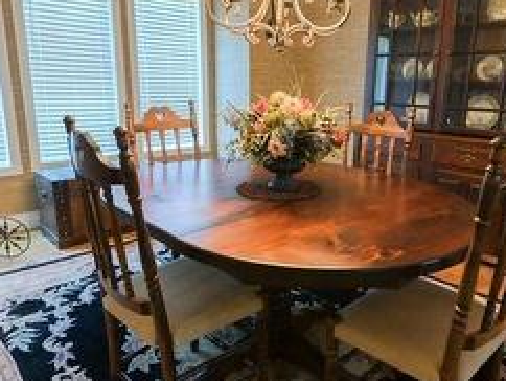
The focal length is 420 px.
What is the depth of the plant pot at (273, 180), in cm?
178.8
